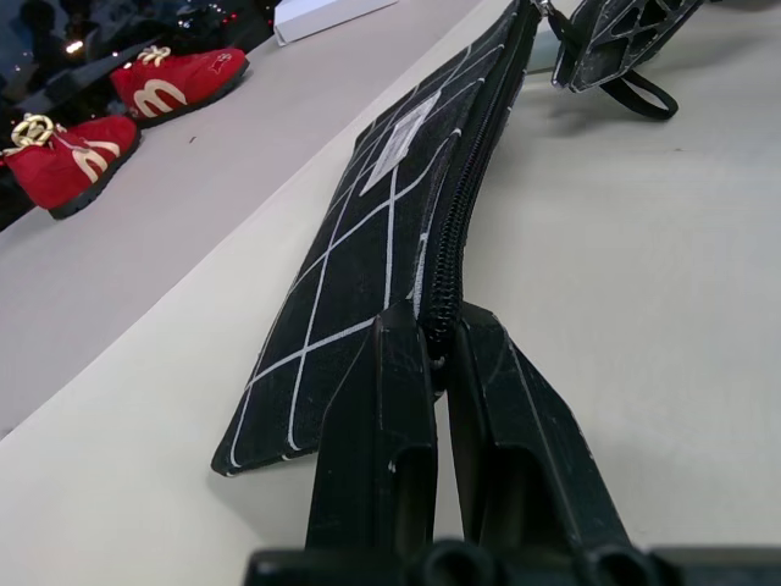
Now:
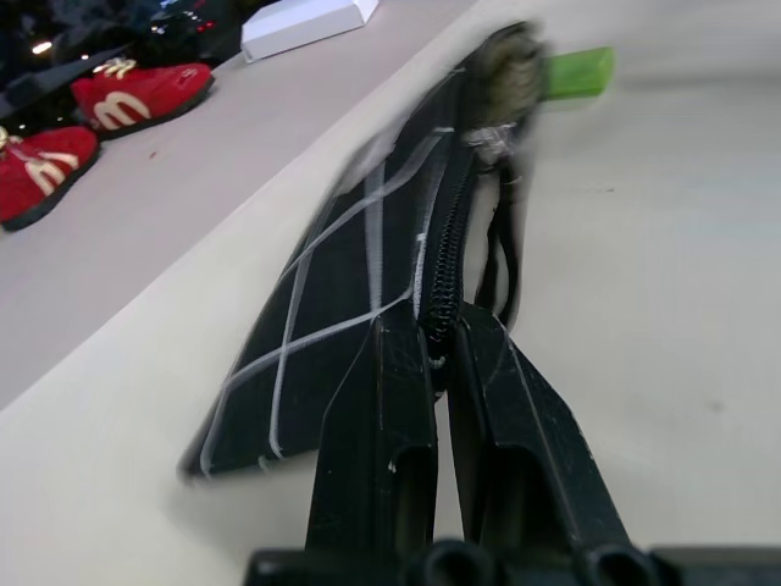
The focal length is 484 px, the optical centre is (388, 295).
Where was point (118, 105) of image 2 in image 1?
[156, 92]
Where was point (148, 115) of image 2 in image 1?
[185, 101]
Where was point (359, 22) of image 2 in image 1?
[390, 0]
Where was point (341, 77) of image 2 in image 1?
[371, 57]
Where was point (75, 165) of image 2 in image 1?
[117, 153]
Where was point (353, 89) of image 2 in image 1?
[383, 69]
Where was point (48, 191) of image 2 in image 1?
[93, 178]
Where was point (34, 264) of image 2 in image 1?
[82, 249]
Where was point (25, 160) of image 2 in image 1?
[71, 148]
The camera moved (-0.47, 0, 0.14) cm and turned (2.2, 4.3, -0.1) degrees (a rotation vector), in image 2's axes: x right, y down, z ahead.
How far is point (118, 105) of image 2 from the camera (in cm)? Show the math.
Same point in image 1: (156, 92)
Lens distortion: small
With the camera's turn undone = (156, 92) rotated by (-2.2, -4.3, 0.1) degrees = (114, 106)
Parallax in x = 114 − 118 = -4 px, too small to triangulate
Depth ≈ 55.8 cm
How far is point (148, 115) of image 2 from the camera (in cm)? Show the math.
Same point in image 1: (185, 101)
Lens distortion: small
With the camera's turn undone = (185, 101) rotated by (-2.2, -4.3, 0.1) degrees = (145, 116)
Parallax in x = 145 − 148 = -3 px, too small to triangulate
Depth ≈ 56.0 cm
